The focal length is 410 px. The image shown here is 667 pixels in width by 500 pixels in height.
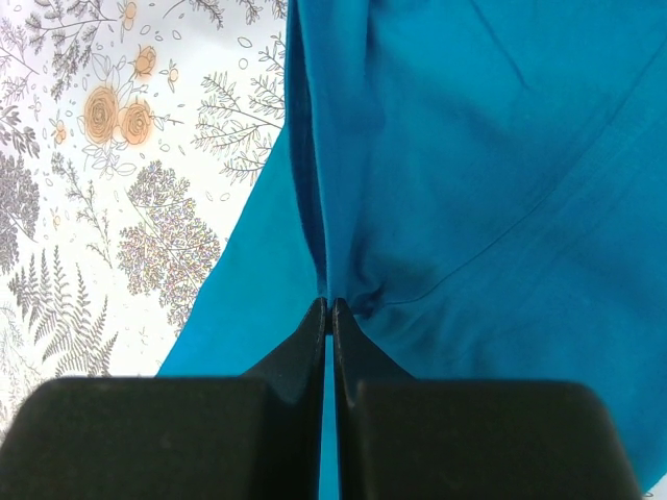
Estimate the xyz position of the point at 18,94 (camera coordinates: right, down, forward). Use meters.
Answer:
(-0.263, -0.134, 0.337)

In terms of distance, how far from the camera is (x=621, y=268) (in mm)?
134

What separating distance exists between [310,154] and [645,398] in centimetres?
15.3

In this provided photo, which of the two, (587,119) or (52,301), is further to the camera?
(52,301)

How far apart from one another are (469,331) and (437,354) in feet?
0.052

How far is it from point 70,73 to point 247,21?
0.558ft

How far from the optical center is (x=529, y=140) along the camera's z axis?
0.141 metres

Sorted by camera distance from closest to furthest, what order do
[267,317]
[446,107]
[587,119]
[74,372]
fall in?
[587,119]
[446,107]
[267,317]
[74,372]

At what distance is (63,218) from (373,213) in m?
0.264

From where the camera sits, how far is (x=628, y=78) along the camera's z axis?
129 millimetres

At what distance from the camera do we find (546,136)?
0.138 m

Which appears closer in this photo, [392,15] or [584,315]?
[584,315]

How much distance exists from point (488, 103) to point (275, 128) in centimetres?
10.8

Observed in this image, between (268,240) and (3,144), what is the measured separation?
30.4 cm

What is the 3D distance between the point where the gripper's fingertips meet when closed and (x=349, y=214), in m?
0.044

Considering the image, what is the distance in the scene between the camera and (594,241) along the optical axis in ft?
0.446

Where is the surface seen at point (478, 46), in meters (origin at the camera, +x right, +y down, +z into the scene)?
(0.055, -0.079, 0.153)

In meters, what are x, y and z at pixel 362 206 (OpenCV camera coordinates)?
(0.012, -0.020, 0.173)

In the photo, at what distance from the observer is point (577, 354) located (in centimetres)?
14.1

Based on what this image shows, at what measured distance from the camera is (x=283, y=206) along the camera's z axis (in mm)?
204

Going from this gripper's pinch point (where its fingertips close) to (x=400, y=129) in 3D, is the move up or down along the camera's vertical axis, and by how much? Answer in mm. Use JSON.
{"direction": "up", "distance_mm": 71}

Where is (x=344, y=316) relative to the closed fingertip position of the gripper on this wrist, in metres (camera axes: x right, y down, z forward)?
(0.005, -0.001, -0.026)

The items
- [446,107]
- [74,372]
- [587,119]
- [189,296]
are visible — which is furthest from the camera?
[74,372]

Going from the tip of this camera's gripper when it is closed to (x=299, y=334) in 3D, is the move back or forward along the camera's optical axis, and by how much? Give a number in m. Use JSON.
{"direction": "back", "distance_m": 0.043}

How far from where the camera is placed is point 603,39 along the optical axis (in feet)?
0.438

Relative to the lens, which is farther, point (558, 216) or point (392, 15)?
point (392, 15)

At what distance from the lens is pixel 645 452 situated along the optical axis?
0.135 metres
